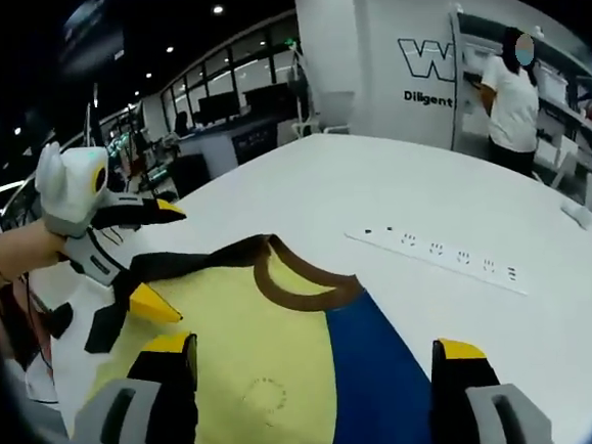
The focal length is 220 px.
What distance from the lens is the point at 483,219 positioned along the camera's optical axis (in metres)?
0.280

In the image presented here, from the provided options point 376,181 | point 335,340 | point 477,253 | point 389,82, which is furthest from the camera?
point 389,82

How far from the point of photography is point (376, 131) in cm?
217.5

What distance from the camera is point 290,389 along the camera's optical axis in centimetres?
13.9

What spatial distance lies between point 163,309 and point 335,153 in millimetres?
606

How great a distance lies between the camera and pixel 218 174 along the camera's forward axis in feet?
7.097

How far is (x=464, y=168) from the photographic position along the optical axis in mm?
476

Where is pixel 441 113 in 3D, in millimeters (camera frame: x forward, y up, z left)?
(1661, 1180, -1463)

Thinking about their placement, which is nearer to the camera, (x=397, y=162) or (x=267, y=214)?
(x=267, y=214)

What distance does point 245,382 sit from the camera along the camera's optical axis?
0.147 meters

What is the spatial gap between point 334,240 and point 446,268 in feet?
0.517

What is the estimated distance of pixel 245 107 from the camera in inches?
128.78

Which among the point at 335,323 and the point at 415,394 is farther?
the point at 335,323

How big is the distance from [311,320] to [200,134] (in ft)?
7.913

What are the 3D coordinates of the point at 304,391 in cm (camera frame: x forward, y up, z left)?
(13.6, -13.6, -0.4)

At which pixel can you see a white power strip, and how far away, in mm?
[437, 256], 238 mm

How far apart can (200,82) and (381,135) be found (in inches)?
164.40

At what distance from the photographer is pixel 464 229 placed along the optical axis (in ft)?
0.882
